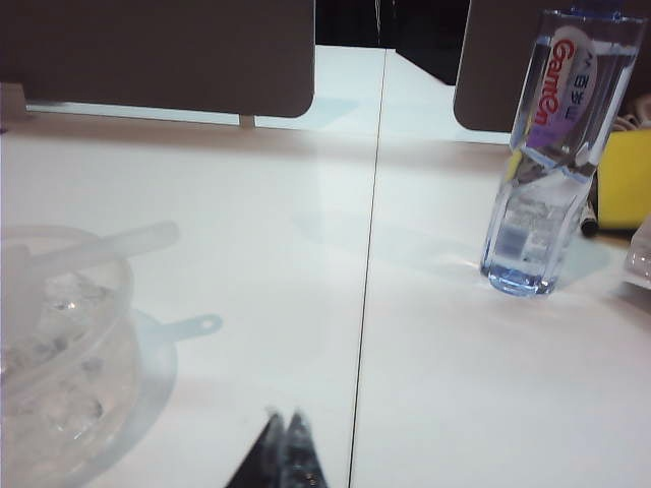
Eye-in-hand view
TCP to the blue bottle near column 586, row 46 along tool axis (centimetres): 24
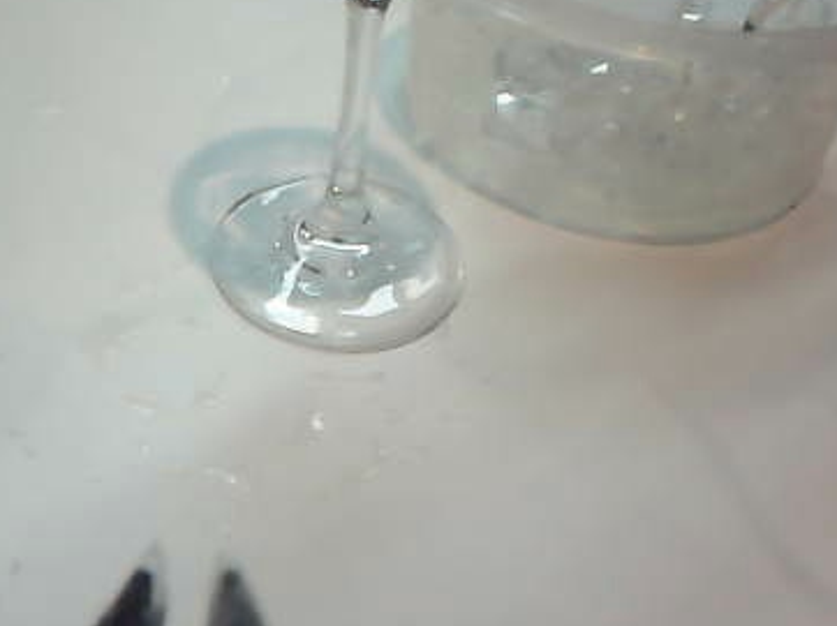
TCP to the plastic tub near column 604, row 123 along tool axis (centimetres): 21
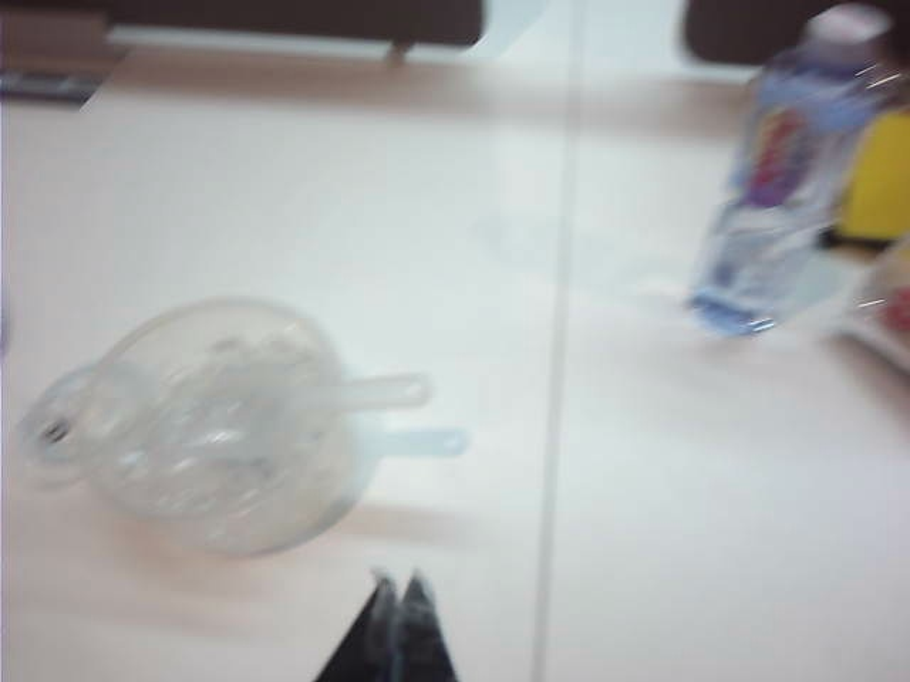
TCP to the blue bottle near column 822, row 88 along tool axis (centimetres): 30
